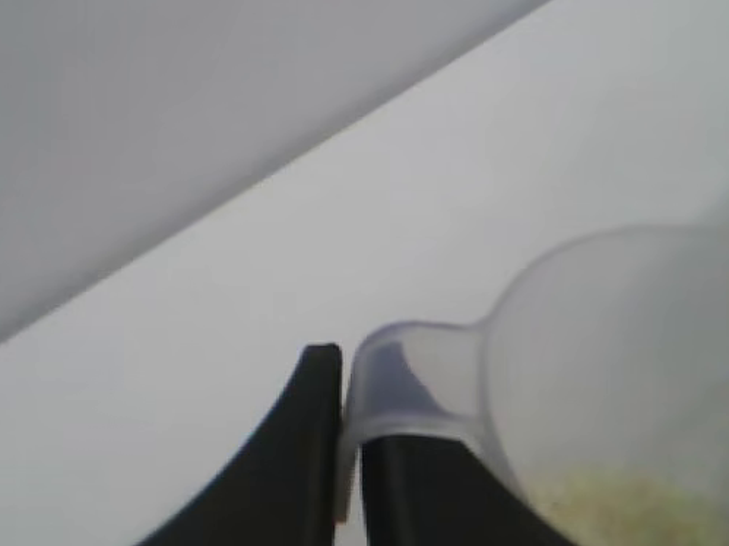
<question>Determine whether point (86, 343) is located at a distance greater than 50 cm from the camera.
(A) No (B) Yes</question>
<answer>A</answer>
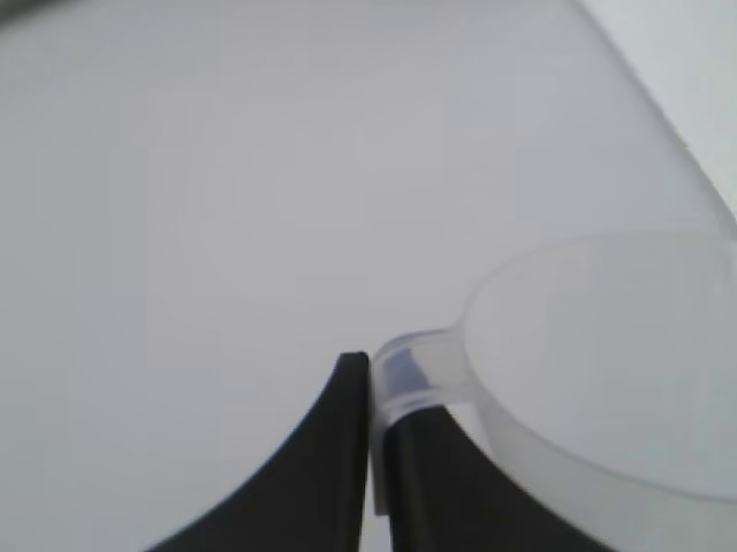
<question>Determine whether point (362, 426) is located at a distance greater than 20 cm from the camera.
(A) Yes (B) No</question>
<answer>B</answer>
